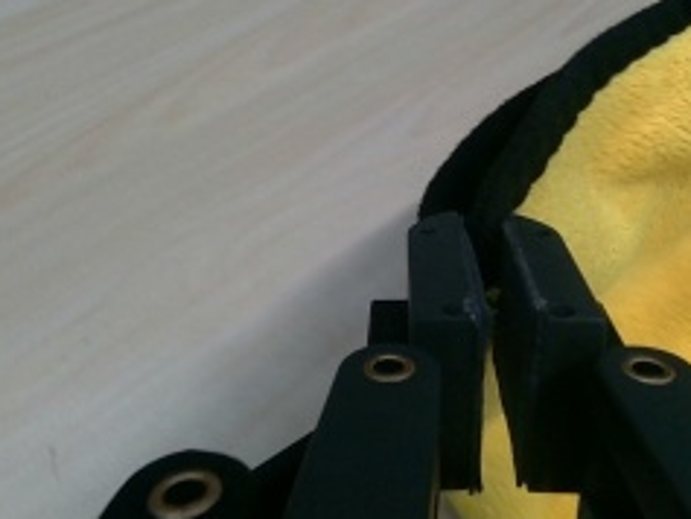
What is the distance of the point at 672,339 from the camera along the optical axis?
201mm

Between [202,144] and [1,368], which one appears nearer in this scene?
[1,368]

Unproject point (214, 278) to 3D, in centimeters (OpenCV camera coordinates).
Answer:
(-4.3, 0.6, 22.2)

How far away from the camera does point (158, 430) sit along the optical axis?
0.20m

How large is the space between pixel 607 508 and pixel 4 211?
9.07 inches

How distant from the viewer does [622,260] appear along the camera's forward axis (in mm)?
161

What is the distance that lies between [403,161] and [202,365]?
0.11 meters

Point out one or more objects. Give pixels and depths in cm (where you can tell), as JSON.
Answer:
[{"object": "black hem", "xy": [491, 167]}, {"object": "cloth", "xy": [680, 150], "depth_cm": 15.5}]

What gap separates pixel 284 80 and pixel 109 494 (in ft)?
0.55

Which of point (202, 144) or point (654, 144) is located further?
point (202, 144)

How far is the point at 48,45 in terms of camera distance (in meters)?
0.28

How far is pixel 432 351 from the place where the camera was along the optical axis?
0.08m

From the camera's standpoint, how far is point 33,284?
0.22 metres

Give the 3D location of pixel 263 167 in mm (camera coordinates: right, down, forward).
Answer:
(-30, -35, 246)

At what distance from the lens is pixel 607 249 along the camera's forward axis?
0.15 meters

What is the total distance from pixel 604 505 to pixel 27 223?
221 mm

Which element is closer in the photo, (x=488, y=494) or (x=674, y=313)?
(x=488, y=494)

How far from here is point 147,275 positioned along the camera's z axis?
0.733 ft
